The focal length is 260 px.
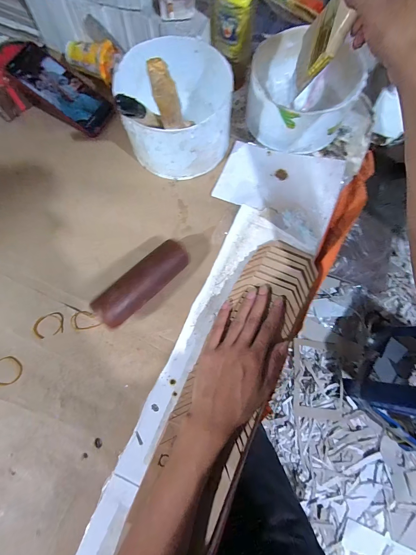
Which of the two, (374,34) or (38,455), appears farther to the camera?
(38,455)

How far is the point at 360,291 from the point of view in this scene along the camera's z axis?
113.3 cm

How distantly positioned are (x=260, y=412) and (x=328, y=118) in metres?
0.442

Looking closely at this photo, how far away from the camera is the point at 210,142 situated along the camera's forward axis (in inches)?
15.73

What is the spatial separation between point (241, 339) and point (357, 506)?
3.513 feet

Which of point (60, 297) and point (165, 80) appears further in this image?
point (60, 297)

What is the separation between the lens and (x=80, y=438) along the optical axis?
330 mm

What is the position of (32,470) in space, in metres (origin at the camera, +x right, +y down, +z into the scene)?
(-0.218, 0.239, 0.321)

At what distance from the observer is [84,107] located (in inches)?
18.34

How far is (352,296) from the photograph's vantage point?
45.26 inches

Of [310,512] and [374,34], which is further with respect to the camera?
[310,512]

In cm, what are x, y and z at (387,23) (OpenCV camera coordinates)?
(17.1, -24.1, 24.6)

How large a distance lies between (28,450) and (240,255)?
38.5 cm

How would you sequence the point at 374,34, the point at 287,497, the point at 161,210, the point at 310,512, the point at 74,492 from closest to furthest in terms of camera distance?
the point at 374,34, the point at 74,492, the point at 161,210, the point at 287,497, the point at 310,512

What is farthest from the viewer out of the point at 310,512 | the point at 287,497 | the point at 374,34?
the point at 310,512

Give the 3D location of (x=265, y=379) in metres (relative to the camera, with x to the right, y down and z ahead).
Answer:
(0.070, 0.124, 0.315)

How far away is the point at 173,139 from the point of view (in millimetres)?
363

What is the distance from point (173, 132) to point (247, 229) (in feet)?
0.575

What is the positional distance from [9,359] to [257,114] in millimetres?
529

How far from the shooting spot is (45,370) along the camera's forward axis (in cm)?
35.4

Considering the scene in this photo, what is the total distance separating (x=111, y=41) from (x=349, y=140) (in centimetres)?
45.2

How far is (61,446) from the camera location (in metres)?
0.329

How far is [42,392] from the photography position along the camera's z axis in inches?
13.52
